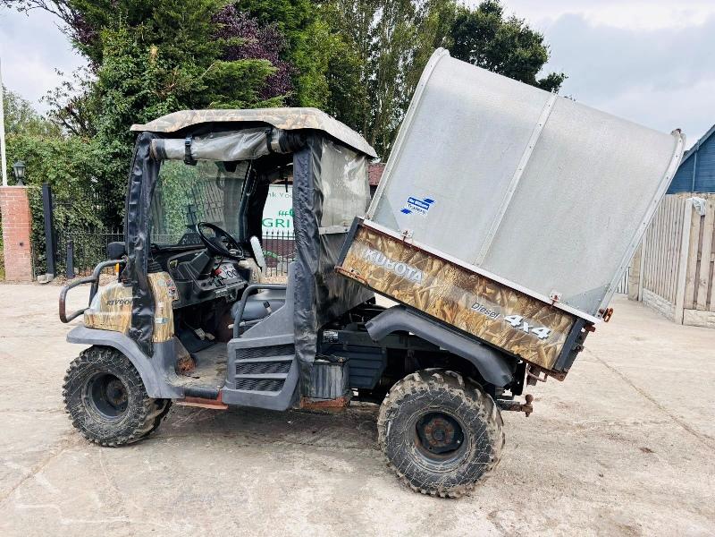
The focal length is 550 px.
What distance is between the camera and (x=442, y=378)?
12.2ft

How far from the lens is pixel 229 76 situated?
49.2 ft

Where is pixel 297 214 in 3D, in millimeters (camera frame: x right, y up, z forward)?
(-405, 363, 3664)

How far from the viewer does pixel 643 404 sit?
575 cm

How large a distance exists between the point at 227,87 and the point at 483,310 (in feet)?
45.0

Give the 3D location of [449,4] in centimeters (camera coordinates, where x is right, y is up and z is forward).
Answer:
(487, 1398, 2902)

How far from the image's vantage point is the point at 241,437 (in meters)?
4.54

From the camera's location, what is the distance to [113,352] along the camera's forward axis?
4.16 metres

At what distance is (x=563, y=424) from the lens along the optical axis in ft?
16.9

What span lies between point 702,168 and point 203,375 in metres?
20.7

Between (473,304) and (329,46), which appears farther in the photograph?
(329,46)

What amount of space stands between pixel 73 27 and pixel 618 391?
16498 millimetres

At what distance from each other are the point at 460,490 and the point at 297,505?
1083 mm

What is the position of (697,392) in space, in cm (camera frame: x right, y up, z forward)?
(383, -139, 615)

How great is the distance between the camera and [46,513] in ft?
11.0

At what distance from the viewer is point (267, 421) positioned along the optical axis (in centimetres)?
488

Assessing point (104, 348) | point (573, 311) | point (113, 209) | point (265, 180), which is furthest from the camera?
point (113, 209)

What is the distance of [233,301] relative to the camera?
510 cm

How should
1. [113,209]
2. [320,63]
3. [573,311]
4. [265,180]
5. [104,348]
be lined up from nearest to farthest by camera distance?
[573,311] → [104,348] → [265,180] → [113,209] → [320,63]

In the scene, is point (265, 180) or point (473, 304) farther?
point (265, 180)

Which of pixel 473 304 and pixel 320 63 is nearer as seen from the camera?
pixel 473 304

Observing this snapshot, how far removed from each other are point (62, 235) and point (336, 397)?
11084 mm

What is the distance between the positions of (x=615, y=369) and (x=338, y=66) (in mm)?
21571
